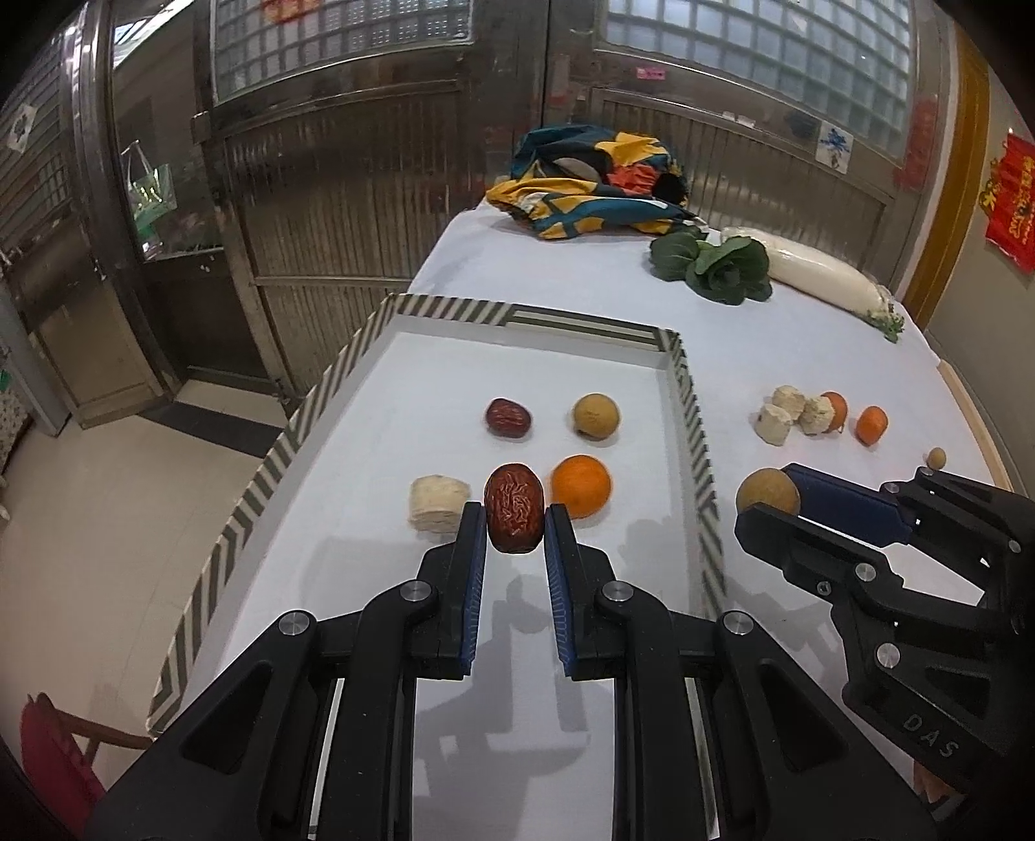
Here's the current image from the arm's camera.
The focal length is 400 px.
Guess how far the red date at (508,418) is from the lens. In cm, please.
22.9 centimeters

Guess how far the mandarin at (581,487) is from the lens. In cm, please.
18.9 centimeters

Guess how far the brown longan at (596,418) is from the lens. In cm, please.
22.6 centimeters

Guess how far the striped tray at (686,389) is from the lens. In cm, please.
23.6 centimeters

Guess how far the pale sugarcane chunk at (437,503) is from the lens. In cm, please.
17.5 centimeters

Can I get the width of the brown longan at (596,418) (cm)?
3.0 centimeters

